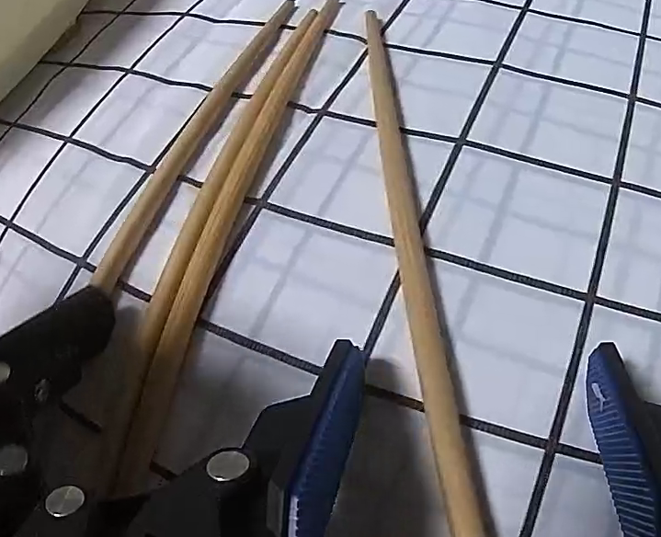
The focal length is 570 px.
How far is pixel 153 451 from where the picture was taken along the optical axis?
5.16 inches

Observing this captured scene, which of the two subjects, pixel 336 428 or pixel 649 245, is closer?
pixel 336 428

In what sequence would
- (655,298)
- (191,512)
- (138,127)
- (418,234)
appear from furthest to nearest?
(138,127), (418,234), (655,298), (191,512)

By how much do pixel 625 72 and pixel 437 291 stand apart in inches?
4.19

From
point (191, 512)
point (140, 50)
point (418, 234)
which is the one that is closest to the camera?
point (191, 512)

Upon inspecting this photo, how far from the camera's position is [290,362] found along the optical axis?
0.448ft

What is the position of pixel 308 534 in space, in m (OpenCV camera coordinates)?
(-0.005, 0.040, 0.079)

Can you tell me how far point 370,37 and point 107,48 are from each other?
0.414ft

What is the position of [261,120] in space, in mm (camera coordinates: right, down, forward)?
(-23, -46, 177)

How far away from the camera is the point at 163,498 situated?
0.252ft

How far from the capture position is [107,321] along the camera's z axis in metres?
0.145

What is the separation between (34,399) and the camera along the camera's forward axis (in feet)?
0.379

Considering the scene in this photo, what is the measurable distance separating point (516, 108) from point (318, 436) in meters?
0.122

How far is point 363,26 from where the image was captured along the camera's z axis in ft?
0.659

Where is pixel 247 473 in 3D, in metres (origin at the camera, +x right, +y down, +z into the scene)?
(-0.014, 0.031, 0.082)

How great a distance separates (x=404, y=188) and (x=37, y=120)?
0.165 metres

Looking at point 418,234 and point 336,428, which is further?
point 418,234

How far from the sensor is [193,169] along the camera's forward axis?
0.581 ft

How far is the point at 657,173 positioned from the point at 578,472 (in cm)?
9.1

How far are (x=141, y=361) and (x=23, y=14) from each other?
0.170 meters

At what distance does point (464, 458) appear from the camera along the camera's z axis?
0.114 metres

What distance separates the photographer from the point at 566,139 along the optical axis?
15.5 centimetres
